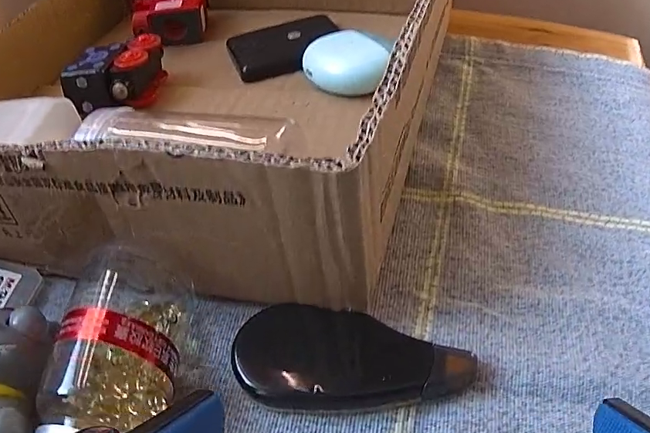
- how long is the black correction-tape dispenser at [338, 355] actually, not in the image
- Approximately 8.8 centimetres.
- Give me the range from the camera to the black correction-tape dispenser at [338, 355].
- Approximately 19.8 centimetres.
